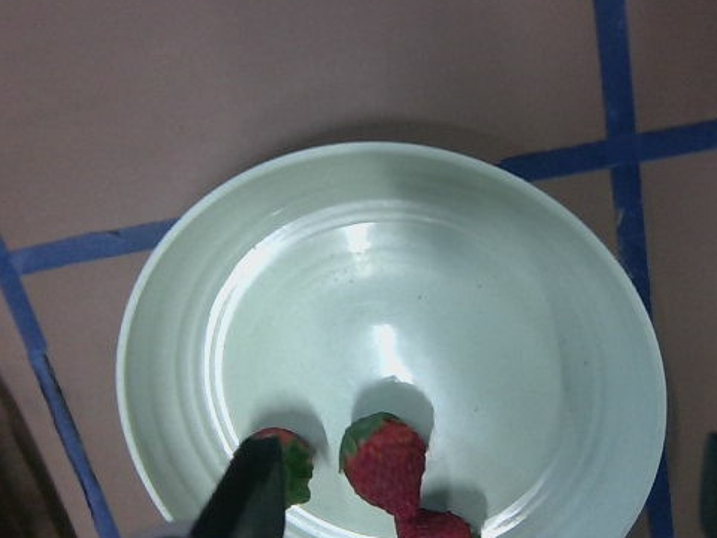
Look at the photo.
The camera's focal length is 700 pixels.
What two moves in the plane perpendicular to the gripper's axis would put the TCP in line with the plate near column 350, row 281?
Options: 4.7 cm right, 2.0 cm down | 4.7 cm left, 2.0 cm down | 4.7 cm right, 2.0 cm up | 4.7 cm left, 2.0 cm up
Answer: 4.7 cm left, 2.0 cm up
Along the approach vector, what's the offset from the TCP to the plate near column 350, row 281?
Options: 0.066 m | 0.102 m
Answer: 0.102 m
